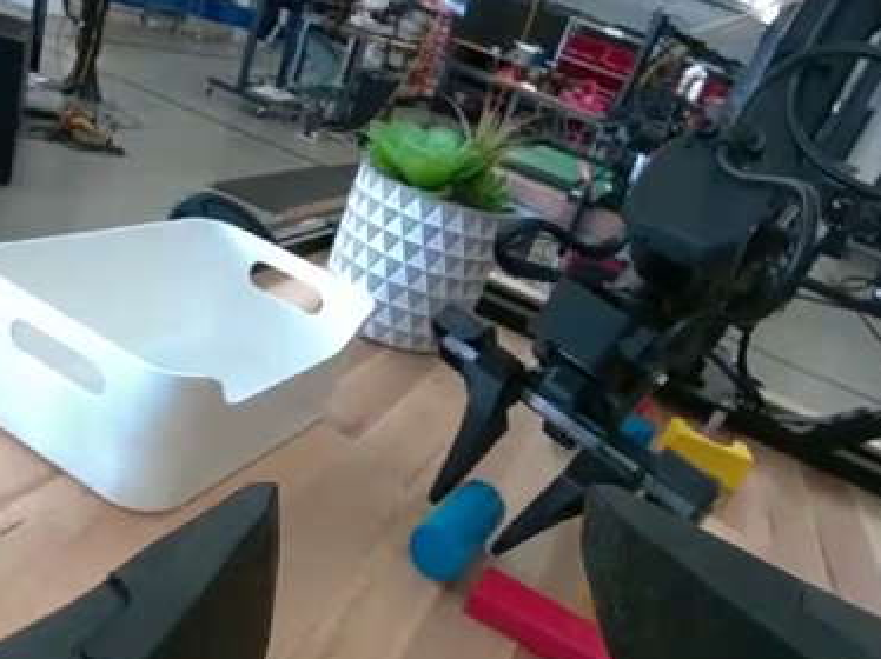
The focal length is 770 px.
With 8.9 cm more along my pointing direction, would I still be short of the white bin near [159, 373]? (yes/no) yes
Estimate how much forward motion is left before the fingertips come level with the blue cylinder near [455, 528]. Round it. 24 cm
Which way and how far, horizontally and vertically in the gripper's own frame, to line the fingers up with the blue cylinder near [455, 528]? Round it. 3 cm to the right, 14 cm down
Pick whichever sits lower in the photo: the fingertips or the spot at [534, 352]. the fingertips
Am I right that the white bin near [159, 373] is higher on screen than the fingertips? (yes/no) yes
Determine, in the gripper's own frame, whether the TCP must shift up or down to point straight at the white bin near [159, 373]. down
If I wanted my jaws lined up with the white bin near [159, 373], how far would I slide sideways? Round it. 10 cm to the left
